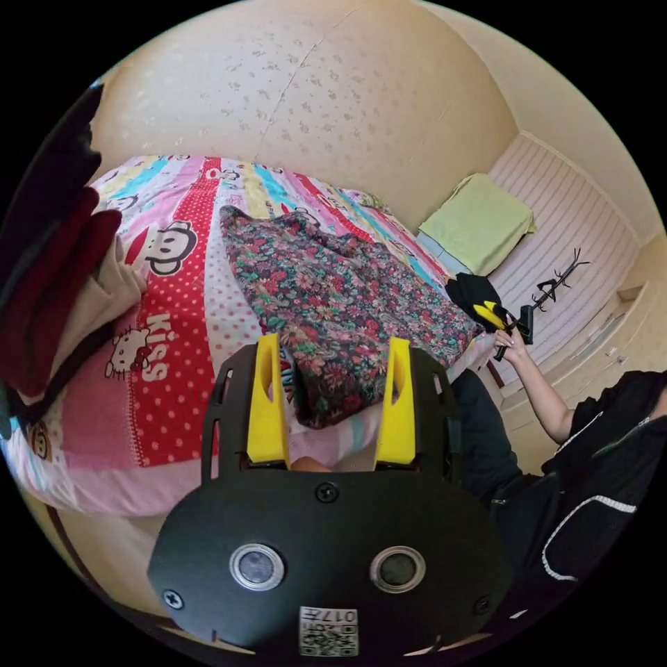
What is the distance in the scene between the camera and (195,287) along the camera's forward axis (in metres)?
0.292

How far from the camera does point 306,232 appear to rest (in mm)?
544

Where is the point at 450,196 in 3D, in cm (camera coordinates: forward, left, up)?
(191.8, -153.4, 191.4)

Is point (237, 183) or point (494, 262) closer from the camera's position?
point (237, 183)

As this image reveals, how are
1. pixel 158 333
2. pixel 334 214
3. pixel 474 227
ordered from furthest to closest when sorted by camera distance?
pixel 474 227, pixel 334 214, pixel 158 333

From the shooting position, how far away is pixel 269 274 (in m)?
0.351

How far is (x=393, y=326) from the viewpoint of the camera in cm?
44.2

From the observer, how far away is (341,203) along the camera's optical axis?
3.794 feet

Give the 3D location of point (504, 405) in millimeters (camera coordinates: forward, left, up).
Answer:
(1974, -2277, -871)

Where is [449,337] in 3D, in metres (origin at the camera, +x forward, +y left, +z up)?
(0.527, -0.342, 0.010)

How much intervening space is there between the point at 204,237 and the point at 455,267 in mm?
2546

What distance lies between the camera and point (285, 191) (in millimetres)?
850

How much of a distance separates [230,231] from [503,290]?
3087 mm

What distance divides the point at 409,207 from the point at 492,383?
266.7 centimetres

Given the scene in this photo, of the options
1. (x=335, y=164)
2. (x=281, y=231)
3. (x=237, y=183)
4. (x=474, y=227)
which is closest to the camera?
(x=281, y=231)

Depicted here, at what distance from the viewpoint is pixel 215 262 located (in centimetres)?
34.1

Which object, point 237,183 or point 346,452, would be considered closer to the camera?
point 346,452

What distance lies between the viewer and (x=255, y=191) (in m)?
0.680

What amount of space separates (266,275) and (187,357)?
0.205 m

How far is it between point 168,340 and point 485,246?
8.985 ft

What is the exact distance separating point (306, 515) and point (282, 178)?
155.9 centimetres

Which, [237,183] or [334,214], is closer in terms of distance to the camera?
[237,183]

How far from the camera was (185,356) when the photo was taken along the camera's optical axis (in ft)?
0.724
